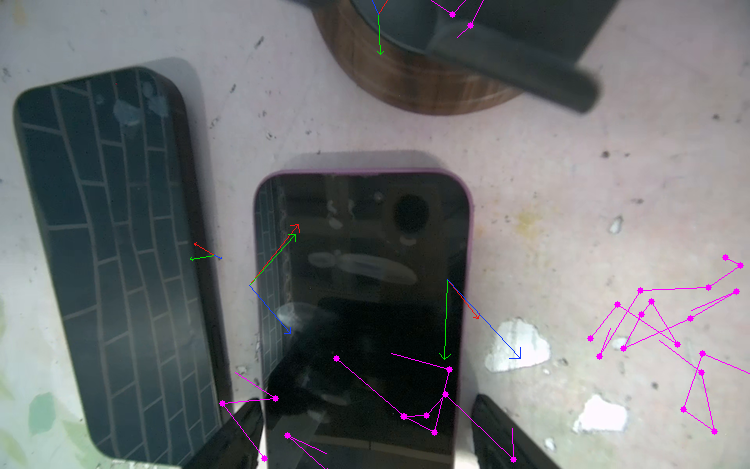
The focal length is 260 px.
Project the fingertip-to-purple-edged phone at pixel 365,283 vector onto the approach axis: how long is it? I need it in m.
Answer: about 0.012 m
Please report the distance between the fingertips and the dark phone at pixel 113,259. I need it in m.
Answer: about 0.112 m
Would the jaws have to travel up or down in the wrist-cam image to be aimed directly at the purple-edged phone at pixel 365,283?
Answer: up
